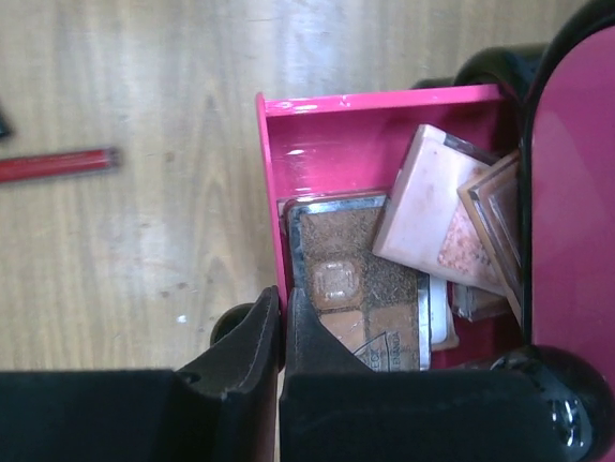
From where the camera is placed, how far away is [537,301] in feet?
0.413

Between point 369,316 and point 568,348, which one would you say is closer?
point 568,348

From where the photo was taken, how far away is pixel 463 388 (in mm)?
33

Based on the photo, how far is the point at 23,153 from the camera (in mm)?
226

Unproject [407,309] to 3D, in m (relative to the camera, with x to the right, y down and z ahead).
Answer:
(0.038, 0.030, 0.158)

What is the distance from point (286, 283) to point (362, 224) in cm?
3.4

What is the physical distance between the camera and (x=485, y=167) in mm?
141

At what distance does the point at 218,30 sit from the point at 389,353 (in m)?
0.185

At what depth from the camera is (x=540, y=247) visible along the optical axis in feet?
0.404

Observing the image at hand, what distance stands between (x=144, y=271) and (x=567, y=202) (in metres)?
0.212

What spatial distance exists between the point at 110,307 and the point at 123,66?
13.5 cm

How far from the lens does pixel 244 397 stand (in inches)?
2.29

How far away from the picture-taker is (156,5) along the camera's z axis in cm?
22.1

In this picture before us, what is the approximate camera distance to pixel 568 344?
0.116 metres

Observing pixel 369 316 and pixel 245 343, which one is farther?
pixel 369 316

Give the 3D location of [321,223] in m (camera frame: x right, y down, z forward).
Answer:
(0.005, -0.003, 0.147)

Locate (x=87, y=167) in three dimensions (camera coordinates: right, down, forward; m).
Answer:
(-0.117, -0.034, 0.222)

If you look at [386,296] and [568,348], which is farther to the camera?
[386,296]

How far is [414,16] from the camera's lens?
0.235 metres

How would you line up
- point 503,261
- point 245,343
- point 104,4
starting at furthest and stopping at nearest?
1. point 104,4
2. point 503,261
3. point 245,343

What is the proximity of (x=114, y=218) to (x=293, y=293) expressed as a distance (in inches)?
5.75

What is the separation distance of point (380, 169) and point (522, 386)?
0.135 metres

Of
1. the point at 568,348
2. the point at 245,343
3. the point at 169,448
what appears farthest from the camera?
the point at 568,348
